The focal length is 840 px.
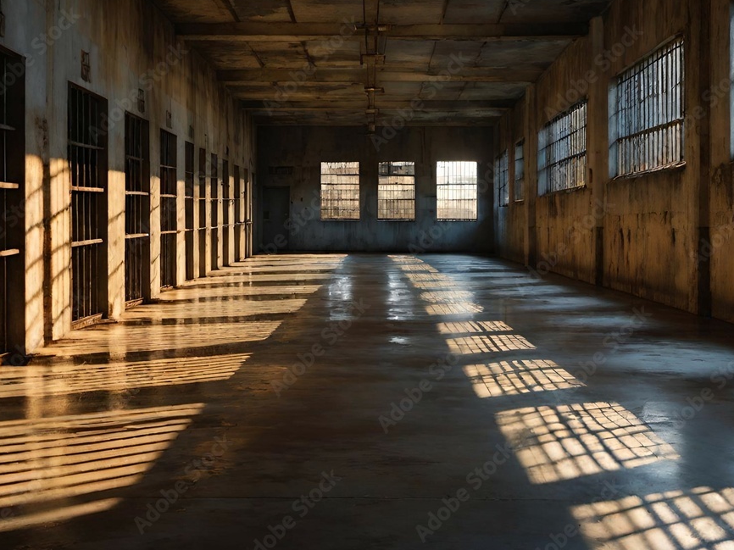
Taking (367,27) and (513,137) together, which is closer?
(367,27)

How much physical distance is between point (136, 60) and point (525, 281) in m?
9.46

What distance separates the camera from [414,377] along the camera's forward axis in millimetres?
7167

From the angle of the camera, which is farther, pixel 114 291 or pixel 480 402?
pixel 114 291

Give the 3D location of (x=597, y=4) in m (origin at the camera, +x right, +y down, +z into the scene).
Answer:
(4.43, -5.19, 16.04)

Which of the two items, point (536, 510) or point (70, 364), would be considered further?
point (70, 364)

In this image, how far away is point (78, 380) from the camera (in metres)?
7.16

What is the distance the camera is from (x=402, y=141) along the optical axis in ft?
112

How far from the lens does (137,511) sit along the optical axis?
3.78 meters

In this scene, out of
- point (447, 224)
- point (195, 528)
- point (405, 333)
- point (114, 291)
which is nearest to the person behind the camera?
point (195, 528)

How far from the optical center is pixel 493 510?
12.5 feet

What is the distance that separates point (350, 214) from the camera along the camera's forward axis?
3464 centimetres

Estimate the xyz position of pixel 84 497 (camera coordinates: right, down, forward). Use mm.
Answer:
(-1349, 1064, 3984)

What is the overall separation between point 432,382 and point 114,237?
7023mm

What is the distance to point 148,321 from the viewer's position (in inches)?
454

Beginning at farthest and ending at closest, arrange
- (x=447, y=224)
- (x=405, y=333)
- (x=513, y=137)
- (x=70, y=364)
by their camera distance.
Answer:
(x=447, y=224) > (x=513, y=137) > (x=405, y=333) > (x=70, y=364)

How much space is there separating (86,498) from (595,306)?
1032cm

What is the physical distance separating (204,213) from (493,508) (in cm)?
1819

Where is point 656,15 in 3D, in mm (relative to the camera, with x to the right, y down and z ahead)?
(4570, -4096, 13209)

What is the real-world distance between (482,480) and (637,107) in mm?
11999

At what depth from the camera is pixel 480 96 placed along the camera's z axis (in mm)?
26719

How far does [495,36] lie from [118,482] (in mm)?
14968

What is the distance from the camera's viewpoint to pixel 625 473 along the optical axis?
172 inches
